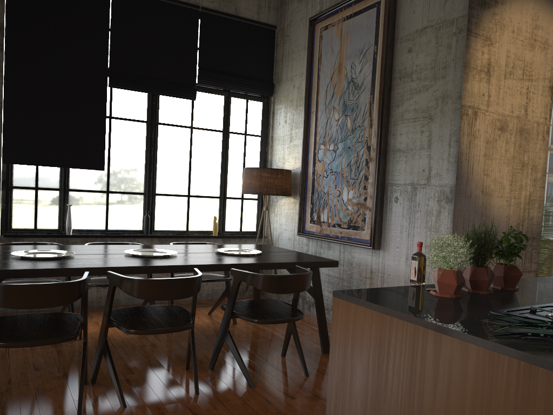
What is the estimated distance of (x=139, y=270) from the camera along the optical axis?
409 cm

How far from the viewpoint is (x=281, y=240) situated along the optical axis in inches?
298

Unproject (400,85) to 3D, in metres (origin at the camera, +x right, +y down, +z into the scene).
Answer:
(1.39, -1.55, 5.38)

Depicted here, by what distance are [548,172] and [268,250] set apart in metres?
9.38

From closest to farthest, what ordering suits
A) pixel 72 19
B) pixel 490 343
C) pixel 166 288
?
pixel 490 343
pixel 166 288
pixel 72 19

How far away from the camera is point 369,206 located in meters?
5.69

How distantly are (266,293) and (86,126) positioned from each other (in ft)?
12.3

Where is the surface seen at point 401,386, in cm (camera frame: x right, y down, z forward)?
(45, 58, 171)

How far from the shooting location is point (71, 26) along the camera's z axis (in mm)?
6253

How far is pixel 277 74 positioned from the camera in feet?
25.5

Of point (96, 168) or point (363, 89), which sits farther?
point (96, 168)

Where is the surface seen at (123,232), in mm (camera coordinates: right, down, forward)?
(-2188, 138, 6841)

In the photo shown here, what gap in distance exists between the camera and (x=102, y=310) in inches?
253

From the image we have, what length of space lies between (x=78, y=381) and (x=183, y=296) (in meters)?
1.26

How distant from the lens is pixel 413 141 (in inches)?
205

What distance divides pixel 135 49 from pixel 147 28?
36 cm

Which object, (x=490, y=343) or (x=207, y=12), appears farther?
(x=207, y=12)

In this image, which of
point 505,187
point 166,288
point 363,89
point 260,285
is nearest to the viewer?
point 166,288

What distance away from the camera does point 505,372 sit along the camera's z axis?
53.7 inches

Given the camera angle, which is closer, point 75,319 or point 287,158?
point 75,319

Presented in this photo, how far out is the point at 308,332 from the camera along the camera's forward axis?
19.4 feet

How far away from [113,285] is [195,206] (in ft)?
12.2

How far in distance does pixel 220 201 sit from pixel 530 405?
6524 millimetres
